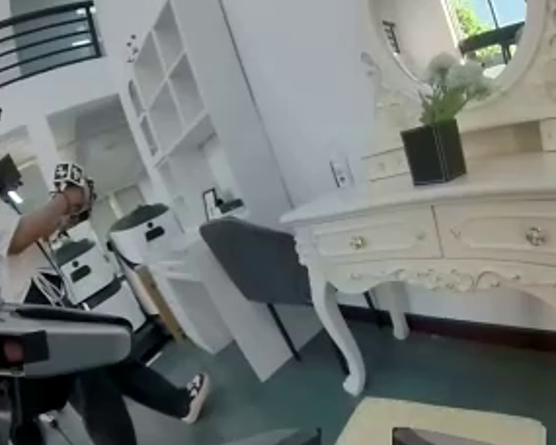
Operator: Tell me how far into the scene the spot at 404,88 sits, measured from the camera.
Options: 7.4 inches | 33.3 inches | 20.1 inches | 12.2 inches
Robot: 33.3 inches
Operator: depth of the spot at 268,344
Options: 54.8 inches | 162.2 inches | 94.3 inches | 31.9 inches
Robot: 54.8 inches
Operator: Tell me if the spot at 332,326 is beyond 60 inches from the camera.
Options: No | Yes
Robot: No
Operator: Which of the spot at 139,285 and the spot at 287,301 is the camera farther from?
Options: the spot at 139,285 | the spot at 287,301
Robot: the spot at 139,285
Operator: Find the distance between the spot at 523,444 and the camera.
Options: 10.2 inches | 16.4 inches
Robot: 10.2 inches
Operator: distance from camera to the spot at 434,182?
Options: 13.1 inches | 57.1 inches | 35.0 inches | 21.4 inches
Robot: 21.4 inches
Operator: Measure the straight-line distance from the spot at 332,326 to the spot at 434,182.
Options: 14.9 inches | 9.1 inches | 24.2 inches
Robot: 24.2 inches
